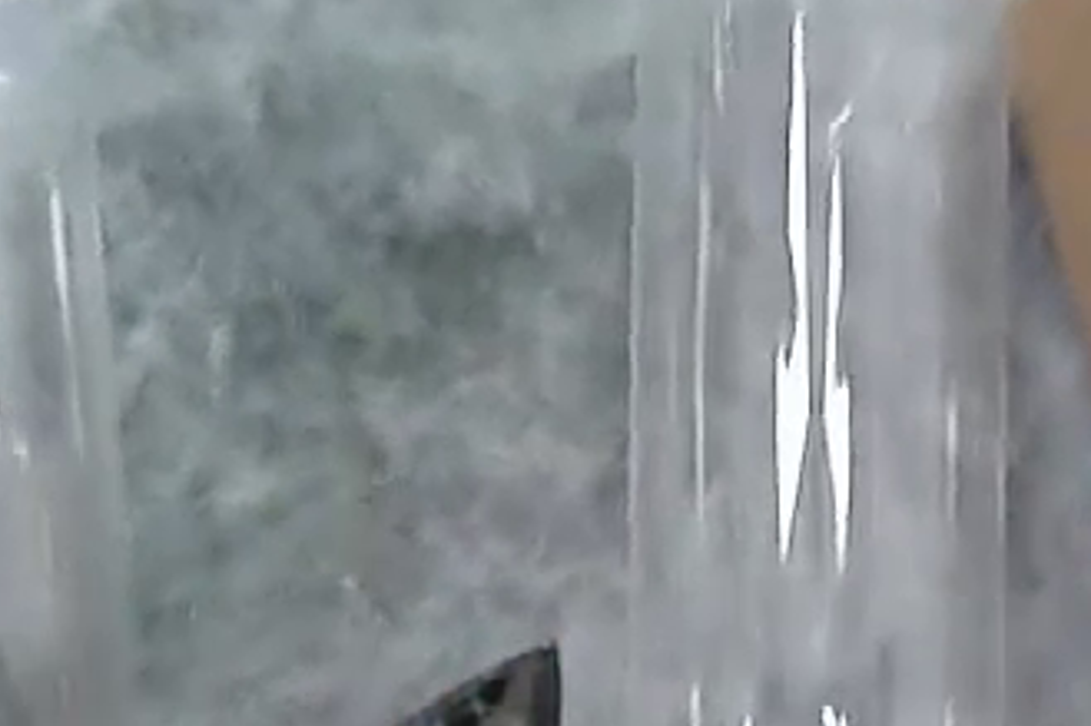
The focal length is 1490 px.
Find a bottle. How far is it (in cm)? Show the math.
Position in the image: (817, 309)
Edges: (632, 503), (1004, 507)
Apparent span = √((1004 - 632)² + (507 - 503)²) = 372 px
Physical span ≈ 5.1 cm
Depth = focal length × physical span / apparent span = 1490 × 5.1 / 372 = 20.4 cm
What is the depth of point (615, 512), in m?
0.197
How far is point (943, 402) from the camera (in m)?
0.204
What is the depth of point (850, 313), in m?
0.203
